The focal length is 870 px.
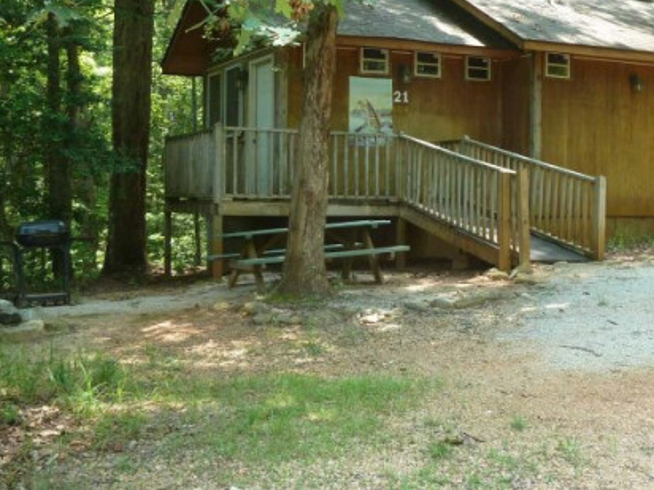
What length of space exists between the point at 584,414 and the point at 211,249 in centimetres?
825

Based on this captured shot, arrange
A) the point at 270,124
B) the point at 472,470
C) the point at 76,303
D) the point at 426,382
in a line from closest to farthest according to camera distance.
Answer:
the point at 472,470 < the point at 426,382 < the point at 76,303 < the point at 270,124

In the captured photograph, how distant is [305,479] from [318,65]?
5.47 metres

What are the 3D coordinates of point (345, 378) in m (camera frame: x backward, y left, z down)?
(-5.85, -0.13, 0.88)

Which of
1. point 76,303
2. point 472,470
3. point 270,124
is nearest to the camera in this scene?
point 472,470

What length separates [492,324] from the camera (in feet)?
24.3

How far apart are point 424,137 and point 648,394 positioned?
8373mm

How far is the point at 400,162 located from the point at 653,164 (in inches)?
193

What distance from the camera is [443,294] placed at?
885 cm

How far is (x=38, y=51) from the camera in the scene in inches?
531

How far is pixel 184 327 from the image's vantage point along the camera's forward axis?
8306 millimetres

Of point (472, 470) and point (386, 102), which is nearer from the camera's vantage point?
point (472, 470)

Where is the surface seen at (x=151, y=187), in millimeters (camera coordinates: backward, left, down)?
(-21411, 4202, -1390)

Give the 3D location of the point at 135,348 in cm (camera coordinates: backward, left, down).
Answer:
(-742, 157, 85)

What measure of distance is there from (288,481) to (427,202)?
7.82m

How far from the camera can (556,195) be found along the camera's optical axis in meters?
11.6

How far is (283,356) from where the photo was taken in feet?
22.2

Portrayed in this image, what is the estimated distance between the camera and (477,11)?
13211 millimetres

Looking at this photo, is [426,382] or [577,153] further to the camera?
[577,153]

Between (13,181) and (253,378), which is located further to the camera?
(13,181)

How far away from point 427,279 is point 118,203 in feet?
21.5

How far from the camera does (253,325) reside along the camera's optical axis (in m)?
8.04

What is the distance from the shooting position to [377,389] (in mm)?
5398
